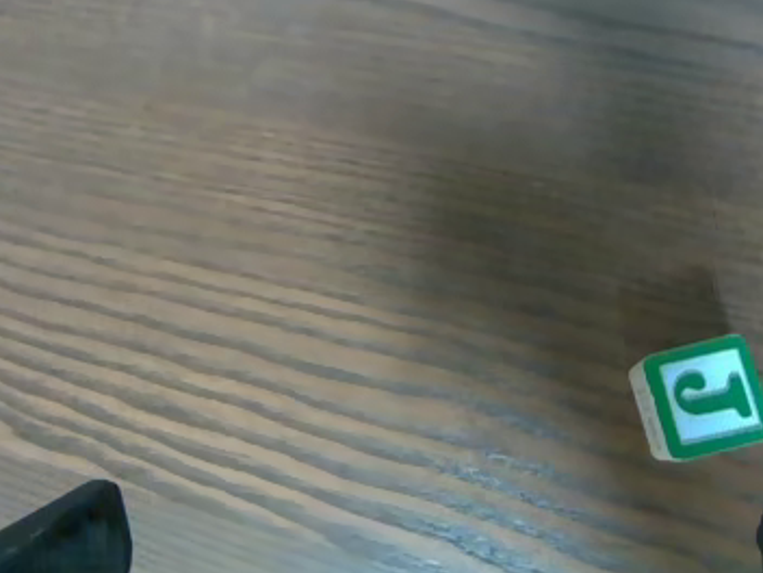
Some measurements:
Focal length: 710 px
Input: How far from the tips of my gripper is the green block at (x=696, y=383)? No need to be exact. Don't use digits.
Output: Five inches
